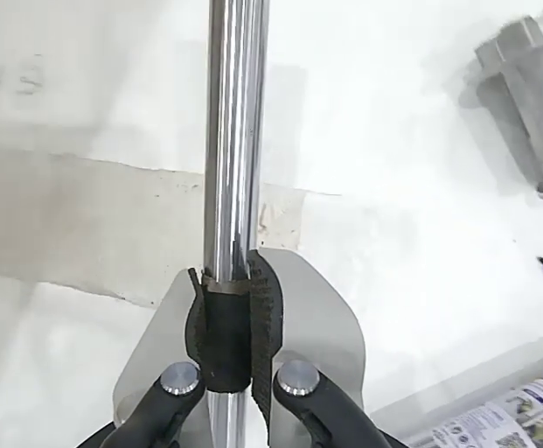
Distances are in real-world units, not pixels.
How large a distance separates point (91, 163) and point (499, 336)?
0.624ft

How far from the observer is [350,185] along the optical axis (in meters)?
0.181

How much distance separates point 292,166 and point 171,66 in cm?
6.6

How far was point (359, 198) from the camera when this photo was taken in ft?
0.592

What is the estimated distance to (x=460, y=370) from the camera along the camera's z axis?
0.175 metres

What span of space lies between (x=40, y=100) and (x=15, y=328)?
0.318 feet

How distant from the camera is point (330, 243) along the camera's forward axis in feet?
0.586

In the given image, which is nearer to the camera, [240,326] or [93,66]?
[240,326]

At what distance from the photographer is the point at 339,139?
0.599 feet

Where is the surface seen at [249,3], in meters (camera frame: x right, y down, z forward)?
(-0.006, -0.052, 0.105)

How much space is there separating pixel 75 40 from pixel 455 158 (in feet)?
0.554

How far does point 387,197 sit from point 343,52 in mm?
65

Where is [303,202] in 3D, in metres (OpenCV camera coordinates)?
(0.011, -0.008, 0.180)

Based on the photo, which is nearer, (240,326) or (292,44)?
(240,326)

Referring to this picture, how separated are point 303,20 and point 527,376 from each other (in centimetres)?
18.3

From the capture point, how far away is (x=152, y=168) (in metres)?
0.180

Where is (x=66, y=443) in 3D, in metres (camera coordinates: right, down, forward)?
(-0.090, 0.094, 0.170)

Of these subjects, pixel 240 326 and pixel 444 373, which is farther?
pixel 444 373

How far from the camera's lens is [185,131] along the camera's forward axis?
0.597 ft

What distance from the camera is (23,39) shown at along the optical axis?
184 millimetres

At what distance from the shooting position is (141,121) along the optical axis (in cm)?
18.2
